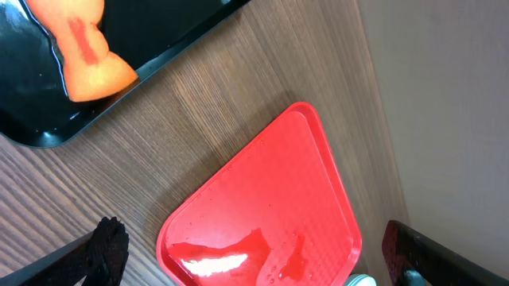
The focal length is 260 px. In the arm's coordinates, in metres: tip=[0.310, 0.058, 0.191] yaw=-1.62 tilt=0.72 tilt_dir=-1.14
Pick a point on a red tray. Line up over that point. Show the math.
Red tray: pixel (262, 230)
Going straight down, the gripper lands at: (126, 152)
Error right in the image ~ 0.180 m
Error up in the image ~ -0.136 m
Image right, in the arm's axes = (cos(yaw), sin(yaw)) = (cos(-1.62), sin(-1.62)) = (-0.049, -0.999)
Image up, in the arm's axes = (-sin(yaw), cos(yaw)) = (0.999, -0.049)
Move = error right * image right + error up * image up = 0.180 * (-0.049, -0.999) + (-0.136) * (0.999, -0.049) = (-0.145, -0.173) m
New position = tip + move = (0.310, 0.058) + (-0.145, -0.173) = (0.165, -0.115) m
Length of the move = sqrt((-0.145)**2 + (-0.173)**2) = 0.226 m
Lined up before moving (within 0.02 m)? 0.226 >= 0.02, so no
